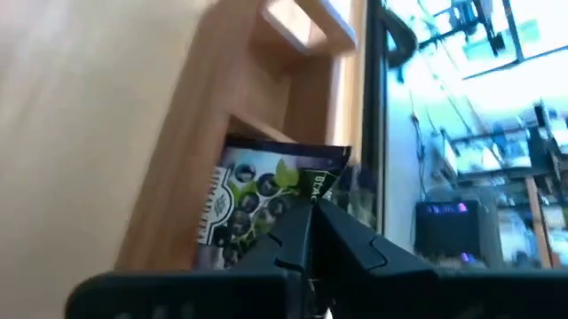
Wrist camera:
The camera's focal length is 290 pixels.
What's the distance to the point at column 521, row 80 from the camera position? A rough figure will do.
285 cm.
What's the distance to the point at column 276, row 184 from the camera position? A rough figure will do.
13 cm.
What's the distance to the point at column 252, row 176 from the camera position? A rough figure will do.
13 cm.
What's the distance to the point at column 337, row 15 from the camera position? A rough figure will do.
17 cm.
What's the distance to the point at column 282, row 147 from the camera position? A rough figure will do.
14 cm.
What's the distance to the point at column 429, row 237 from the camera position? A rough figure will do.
247 cm.
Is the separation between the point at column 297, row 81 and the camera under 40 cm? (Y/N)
Y.
